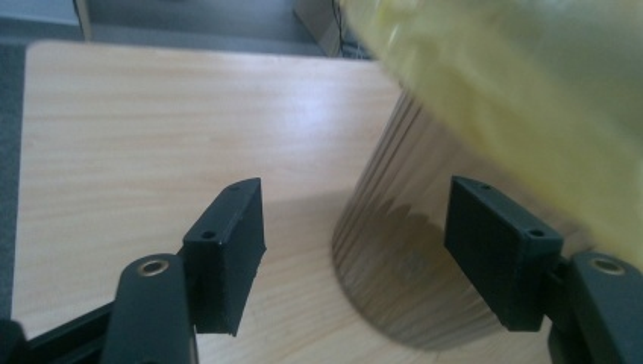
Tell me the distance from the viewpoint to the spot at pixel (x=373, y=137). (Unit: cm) 47.2cm
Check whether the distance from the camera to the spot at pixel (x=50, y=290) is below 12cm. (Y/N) N
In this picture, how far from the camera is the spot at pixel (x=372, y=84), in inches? 22.6in
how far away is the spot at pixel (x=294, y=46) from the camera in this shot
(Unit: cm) 193.3cm
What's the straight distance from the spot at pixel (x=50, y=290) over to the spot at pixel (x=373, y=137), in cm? 38.5cm
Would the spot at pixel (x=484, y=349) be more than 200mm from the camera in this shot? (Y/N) Y
